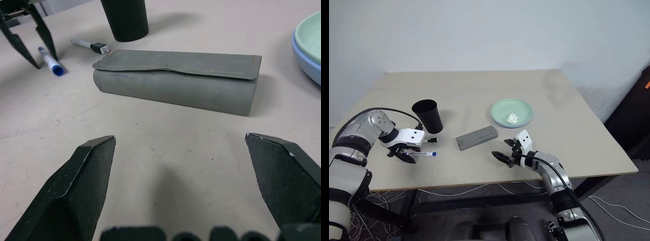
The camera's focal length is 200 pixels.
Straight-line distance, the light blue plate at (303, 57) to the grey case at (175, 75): 3.8in.
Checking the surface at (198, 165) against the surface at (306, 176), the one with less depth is the surface at (306, 176).
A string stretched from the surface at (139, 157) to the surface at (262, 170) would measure 3.2in.
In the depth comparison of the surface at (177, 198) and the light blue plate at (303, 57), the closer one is the surface at (177, 198).
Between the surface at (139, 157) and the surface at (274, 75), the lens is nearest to the surface at (139, 157).
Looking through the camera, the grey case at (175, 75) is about 6.3in away.
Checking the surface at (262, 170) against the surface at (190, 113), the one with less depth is the surface at (262, 170).
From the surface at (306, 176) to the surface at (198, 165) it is 2.8in.
